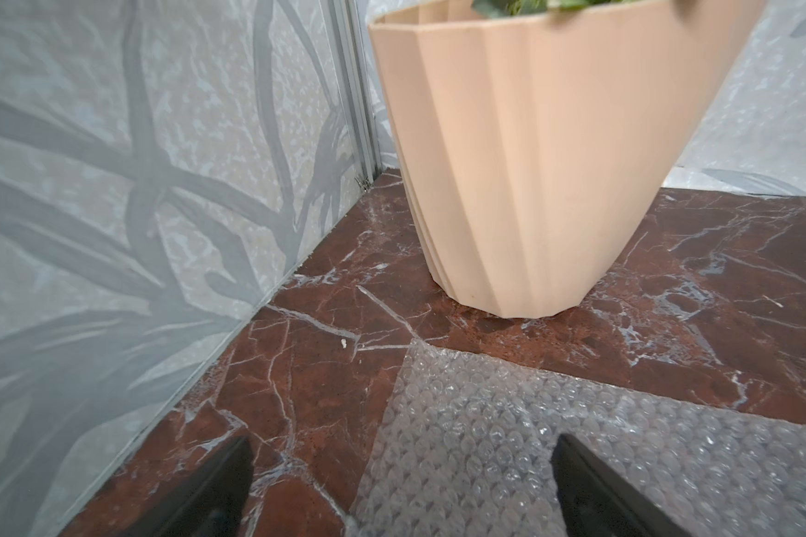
Distance and direction, both horizontal and vertical, from the gripper's aim to the bubble wrap located at (740, 475)?
A) right 17 cm, down 7 cm
B) left 17 cm, up 7 cm
C) left 17 cm, down 7 cm
D) right 17 cm, up 7 cm
A) right 17 cm, down 7 cm
Going 9 cm along the direction the fingers point: short of the bubble wrap located at (740, 475) still?
A) No
B) Yes
A) No
